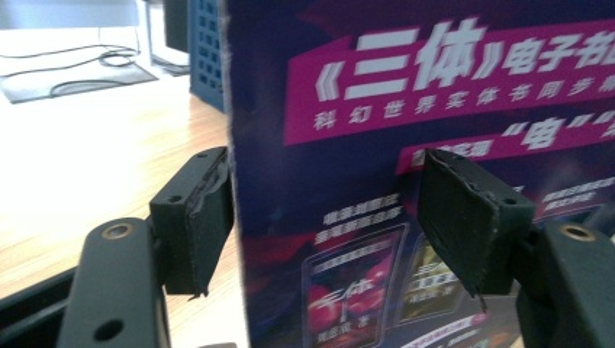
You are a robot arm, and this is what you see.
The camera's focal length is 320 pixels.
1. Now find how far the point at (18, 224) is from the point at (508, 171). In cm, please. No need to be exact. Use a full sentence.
distance from the point at (508, 171) to the point at (18, 224) is roughly 30 centimeters
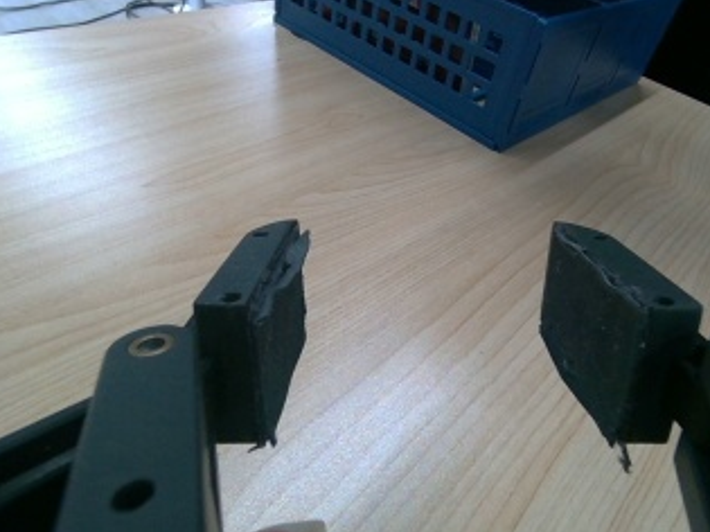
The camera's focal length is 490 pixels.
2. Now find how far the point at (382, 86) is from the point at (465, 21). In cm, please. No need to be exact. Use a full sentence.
distance from the point at (465, 21) to the point at (382, 86) is roughly 9 centimeters
